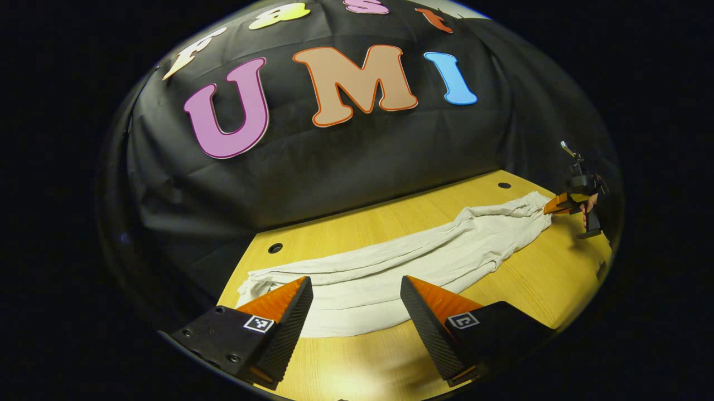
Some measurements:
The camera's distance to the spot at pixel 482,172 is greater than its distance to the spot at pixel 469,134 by 10.1 cm.
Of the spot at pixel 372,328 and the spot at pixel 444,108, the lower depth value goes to the spot at pixel 372,328.
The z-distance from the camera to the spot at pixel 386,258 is 37.0 cm.
